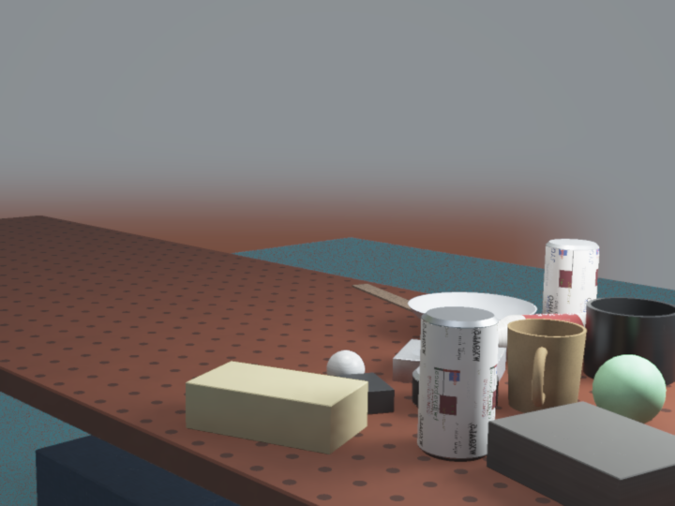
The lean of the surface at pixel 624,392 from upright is 13 deg.
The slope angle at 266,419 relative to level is 90 deg.
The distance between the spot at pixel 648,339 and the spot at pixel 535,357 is 19.3 cm.
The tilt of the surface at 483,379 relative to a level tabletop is 90 deg.
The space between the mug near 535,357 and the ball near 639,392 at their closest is 1.9 cm.
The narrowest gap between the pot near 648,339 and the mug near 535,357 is 7.8 cm.
